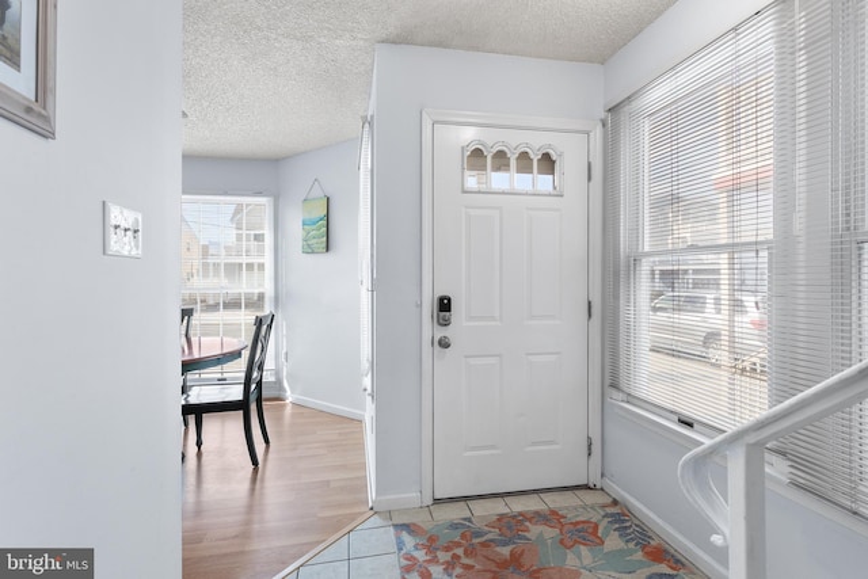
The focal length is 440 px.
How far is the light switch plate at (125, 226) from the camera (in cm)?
99.9
